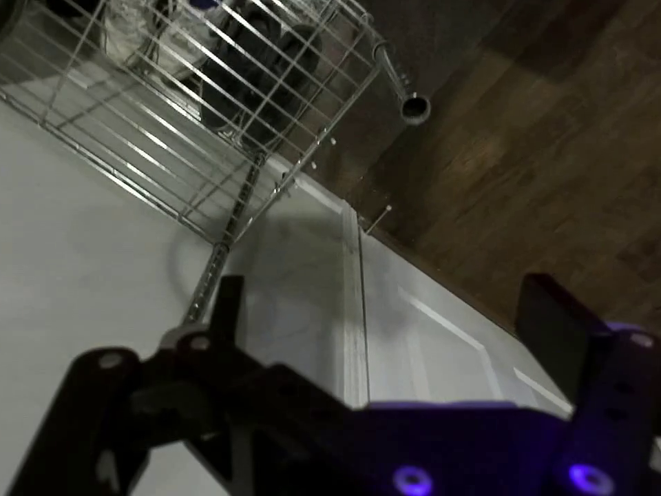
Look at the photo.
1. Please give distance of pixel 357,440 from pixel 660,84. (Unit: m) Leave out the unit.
1.396
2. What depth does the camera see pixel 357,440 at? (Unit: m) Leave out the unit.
0.080
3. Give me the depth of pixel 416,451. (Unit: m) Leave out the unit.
0.075
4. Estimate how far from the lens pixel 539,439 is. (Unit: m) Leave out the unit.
0.091
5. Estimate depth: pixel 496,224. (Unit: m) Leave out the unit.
1.403
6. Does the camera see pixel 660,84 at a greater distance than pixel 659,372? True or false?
True.
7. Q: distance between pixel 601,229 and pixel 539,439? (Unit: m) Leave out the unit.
1.463
